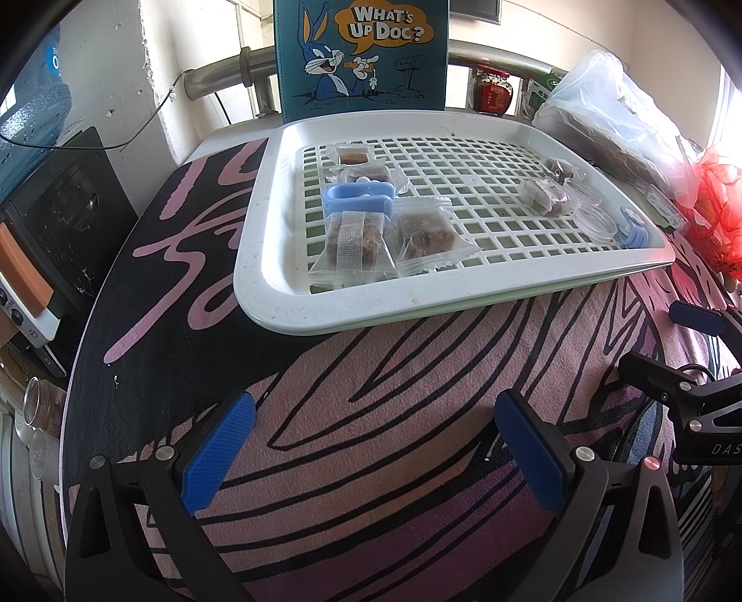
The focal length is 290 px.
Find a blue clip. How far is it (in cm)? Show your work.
Location: (360, 198)
Edges: (322, 198), (393, 198)
Size in the image = 393 − 322 = 71 px
Real size ≈ 3.9 cm
Depth = focal length × real size / size in the image = 290 × 3.9 / 71 = 15.9 cm
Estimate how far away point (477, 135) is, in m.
0.27
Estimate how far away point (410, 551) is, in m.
0.08
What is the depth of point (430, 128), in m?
0.26
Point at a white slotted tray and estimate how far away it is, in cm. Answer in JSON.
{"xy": [260, 260], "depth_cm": 11.3}
